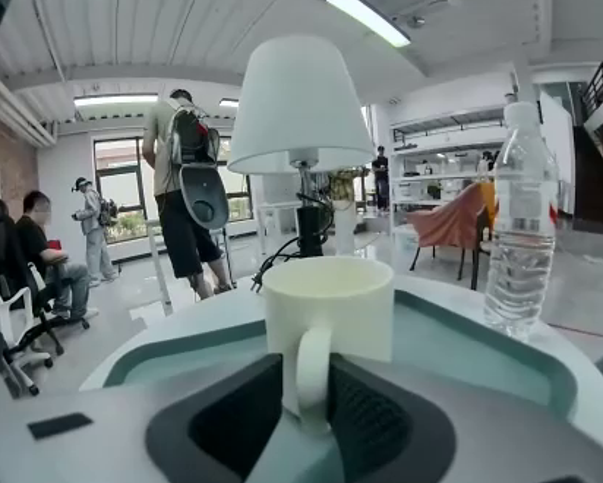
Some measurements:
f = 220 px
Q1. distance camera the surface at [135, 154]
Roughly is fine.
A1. The z-distance from the camera to the surface at [135, 154] is 3.9 m.

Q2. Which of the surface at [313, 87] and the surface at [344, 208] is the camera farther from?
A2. Of the surface at [313, 87] and the surface at [344, 208], the one with the larger depth is the surface at [344, 208].

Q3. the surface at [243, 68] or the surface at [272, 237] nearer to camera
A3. Of the two, the surface at [243, 68] and the surface at [272, 237], the one nearest the camera is the surface at [243, 68].

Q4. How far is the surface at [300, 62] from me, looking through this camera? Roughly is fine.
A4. The range from the camera to the surface at [300, 62] is 0.2 m.

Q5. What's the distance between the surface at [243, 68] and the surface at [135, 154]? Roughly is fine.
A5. The estimated distance from the surface at [135, 154] to the surface at [243, 68] is 3.0 m.

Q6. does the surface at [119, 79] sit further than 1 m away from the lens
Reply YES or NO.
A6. YES

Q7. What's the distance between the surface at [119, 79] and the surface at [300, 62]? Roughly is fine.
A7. The 3D distance between the surface at [119, 79] and the surface at [300, 62] comes to 3.6 m.

